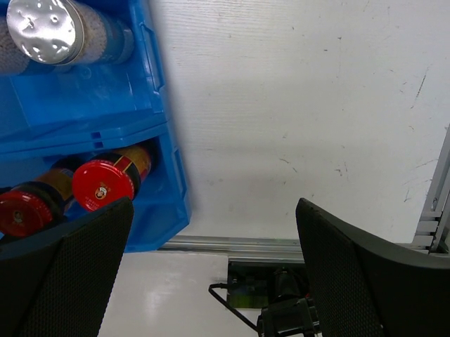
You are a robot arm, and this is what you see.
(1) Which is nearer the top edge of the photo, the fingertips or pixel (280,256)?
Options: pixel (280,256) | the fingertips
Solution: the fingertips
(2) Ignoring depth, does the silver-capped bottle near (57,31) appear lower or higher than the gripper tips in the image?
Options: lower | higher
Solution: higher
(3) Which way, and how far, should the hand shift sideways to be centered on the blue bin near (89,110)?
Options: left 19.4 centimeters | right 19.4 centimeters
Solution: left 19.4 centimeters
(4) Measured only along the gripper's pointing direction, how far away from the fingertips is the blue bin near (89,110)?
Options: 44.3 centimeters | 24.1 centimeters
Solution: 24.1 centimeters
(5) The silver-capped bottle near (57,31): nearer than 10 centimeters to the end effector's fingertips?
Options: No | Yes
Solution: No
